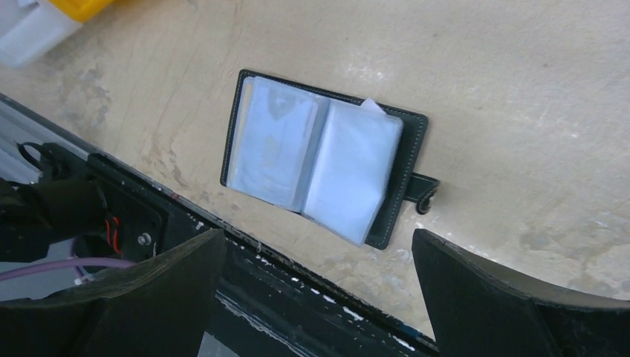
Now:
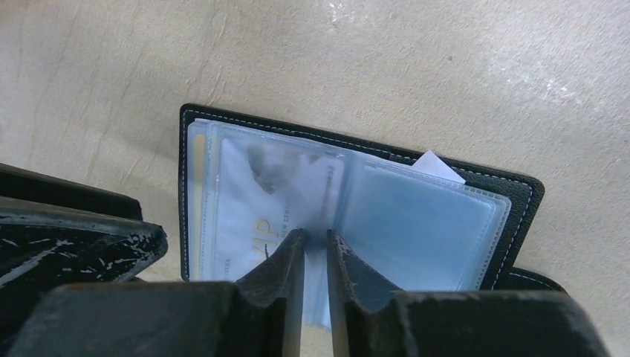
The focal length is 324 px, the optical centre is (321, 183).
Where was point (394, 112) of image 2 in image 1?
[323, 69]
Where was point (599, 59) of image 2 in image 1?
[413, 32]
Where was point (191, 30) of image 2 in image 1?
[223, 35]
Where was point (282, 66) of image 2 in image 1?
[268, 50]
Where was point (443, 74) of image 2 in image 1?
[344, 46]
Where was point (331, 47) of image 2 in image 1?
[291, 38]
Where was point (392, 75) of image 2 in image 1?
[321, 49]
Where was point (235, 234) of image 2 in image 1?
[240, 148]
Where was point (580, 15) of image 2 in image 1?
[401, 13]
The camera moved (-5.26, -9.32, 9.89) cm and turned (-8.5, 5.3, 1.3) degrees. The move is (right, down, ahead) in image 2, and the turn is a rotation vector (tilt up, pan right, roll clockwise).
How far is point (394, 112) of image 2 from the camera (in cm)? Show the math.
In image 1: (323, 69)
Lens distortion: small
With the camera's turn undone = (323, 69) rotated by (8.5, -5.3, -1.3) degrees = (289, 11)
Parallax in x = 289 - 394 = -105 px
Pixels from centre = 289 - 321 = -32 px
Depth = (focal length * move right - pixels from centre * move ahead) / parallax = (324 * (-5.26) - (-32) * 9.89) / (-105) = (-1704.24 - (-316.48)) / (-105) = -1387.76 / (-105) = 13.2 cm
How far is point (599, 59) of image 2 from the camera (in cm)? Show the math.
In image 1: (413, 32)
Lens distortion: small
With the camera's turn undone = (413, 32) rotated by (8.5, -5.3, -1.3) degrees = (384, -29)
Parallax in x = 384 - 599 = -215 px
Pixels from centre = 384 - 321 = 63 px
Depth = (focal length * move right - pixels from centre * move ahead) / parallax = (324 * (-5.26) - 63 * 9.89) / (-215) = (-1704.24 - 623.07) / (-215) = -2327.31 / (-215) = 10.8 cm
